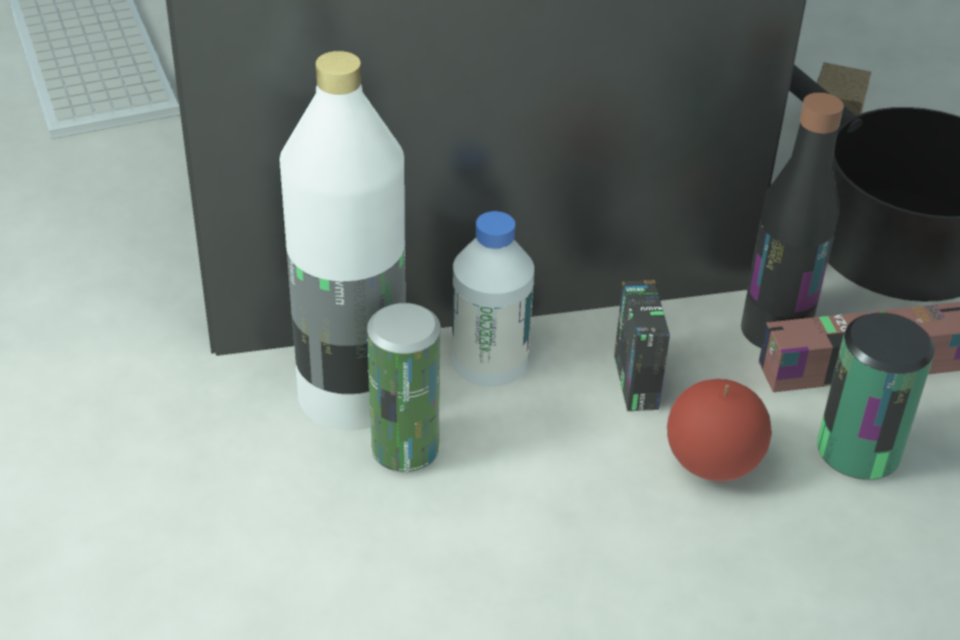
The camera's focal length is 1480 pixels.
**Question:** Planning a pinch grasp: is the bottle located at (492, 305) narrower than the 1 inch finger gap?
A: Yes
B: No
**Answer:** B

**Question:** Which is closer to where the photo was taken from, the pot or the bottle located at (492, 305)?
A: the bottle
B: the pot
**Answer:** A

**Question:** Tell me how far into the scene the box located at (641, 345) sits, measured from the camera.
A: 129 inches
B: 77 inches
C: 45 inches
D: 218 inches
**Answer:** C

